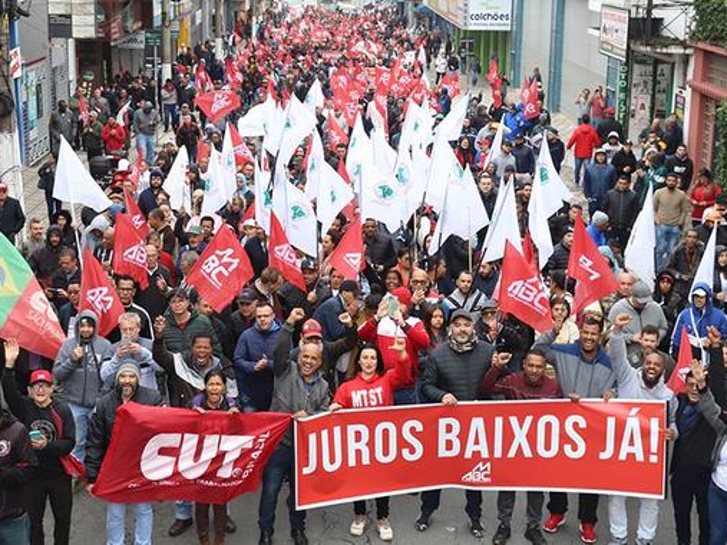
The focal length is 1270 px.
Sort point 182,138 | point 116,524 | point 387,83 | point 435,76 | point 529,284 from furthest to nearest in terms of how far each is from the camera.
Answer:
point 435,76, point 387,83, point 182,138, point 529,284, point 116,524

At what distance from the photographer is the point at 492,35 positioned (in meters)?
59.7

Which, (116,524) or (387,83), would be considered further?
(387,83)

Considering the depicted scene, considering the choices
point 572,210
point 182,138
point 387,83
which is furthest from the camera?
point 387,83

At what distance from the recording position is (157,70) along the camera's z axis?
112 ft

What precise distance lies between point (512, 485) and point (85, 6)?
26.8 meters

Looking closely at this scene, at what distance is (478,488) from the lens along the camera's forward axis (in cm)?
886

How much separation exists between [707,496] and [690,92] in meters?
17.9

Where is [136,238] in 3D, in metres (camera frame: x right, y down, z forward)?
(-2.04, -0.30, 11.46)

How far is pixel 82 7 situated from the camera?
3294 cm

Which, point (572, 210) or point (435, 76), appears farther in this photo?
point (435, 76)

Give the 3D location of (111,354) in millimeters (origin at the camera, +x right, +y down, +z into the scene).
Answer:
(-1851, 605, 9330)

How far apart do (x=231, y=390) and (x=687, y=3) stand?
18.0 m

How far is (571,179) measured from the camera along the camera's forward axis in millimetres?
26338

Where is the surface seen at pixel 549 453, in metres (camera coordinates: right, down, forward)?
(1.29, 1.26, 8.79)

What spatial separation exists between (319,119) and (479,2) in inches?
1039

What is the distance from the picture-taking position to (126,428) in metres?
8.23

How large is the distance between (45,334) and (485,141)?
42.0ft

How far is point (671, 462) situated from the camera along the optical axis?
8.56 metres

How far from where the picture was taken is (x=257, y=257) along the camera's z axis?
1292 cm

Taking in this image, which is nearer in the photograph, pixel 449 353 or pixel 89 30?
pixel 449 353

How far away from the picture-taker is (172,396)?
9562mm

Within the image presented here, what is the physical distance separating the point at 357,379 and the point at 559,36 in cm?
3514
